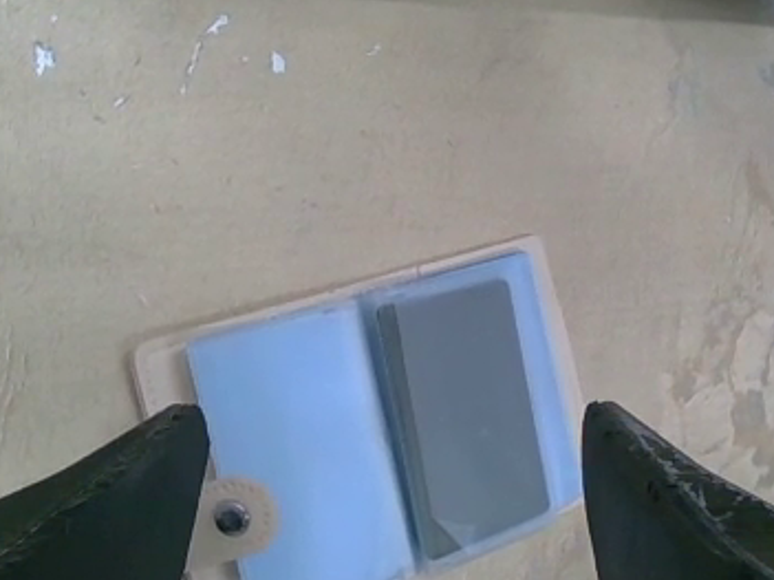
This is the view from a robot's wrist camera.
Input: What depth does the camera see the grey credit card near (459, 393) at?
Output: 11.6 in
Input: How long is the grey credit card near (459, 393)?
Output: 3.4 in
